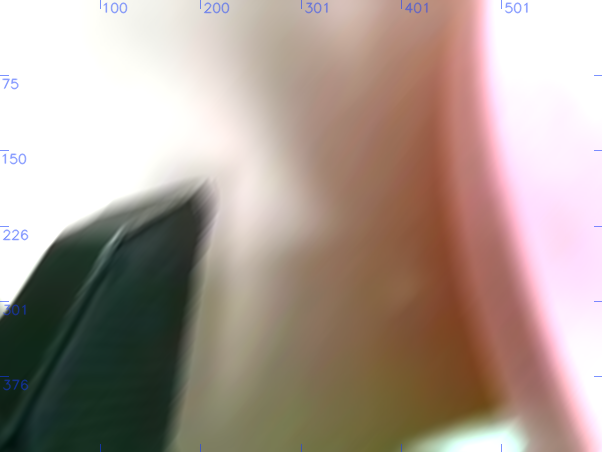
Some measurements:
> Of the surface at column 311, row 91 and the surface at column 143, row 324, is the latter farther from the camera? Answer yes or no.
No.
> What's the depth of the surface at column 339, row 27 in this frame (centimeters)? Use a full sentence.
Seen from the camera, the surface at column 339, row 27 lies at a depth of 14.3 centimetres.
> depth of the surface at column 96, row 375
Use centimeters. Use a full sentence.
The surface at column 96, row 375 has a depth from the camera of 7.1 centimetres.
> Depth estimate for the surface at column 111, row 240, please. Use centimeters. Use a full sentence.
From where the picture was taken, the surface at column 111, row 240 is about 7.7 centimetres away.
